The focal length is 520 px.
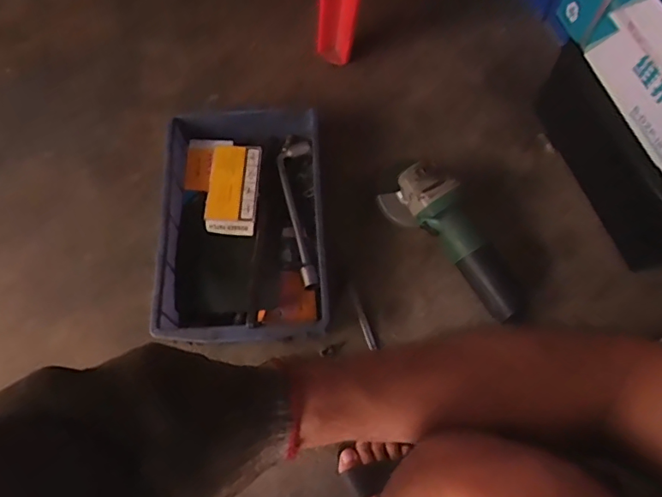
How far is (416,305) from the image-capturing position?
2.624 ft

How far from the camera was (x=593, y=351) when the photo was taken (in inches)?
13.00

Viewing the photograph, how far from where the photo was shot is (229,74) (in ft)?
3.28

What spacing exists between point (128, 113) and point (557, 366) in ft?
2.75

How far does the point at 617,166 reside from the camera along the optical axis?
757 mm

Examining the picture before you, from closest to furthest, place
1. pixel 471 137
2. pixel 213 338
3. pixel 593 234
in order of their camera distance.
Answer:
pixel 213 338, pixel 593 234, pixel 471 137

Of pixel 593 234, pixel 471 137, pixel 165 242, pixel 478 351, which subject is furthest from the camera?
pixel 471 137

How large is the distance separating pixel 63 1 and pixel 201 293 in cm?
78.8

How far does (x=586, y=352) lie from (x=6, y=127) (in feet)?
3.33

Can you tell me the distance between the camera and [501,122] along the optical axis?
959 millimetres

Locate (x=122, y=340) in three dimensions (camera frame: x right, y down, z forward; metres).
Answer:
(-0.298, 0.131, 0.732)

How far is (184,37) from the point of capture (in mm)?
1060

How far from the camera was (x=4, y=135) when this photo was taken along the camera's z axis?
3.054ft

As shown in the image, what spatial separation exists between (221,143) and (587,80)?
1.845ft

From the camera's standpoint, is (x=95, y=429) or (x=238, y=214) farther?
(x=238, y=214)

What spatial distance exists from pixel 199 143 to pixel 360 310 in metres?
0.39

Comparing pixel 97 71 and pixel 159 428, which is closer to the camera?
pixel 159 428

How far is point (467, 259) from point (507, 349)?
1.385 feet

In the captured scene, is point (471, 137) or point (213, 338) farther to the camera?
point (471, 137)

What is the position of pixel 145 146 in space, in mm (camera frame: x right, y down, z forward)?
(-324, -177, 894)

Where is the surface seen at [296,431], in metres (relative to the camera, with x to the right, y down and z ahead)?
(-0.019, 0.100, 0.284)

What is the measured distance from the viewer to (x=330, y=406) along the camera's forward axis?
288mm

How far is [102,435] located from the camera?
0.25m
